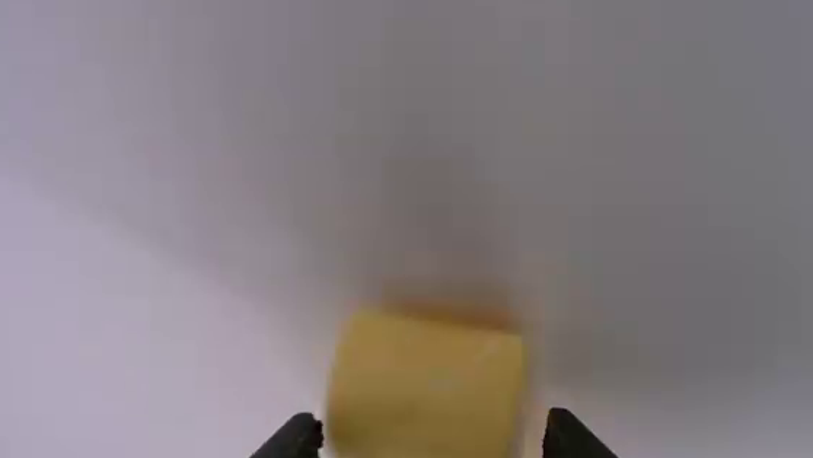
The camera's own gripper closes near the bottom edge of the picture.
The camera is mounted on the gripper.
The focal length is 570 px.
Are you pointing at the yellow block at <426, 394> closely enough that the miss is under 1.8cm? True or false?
True.
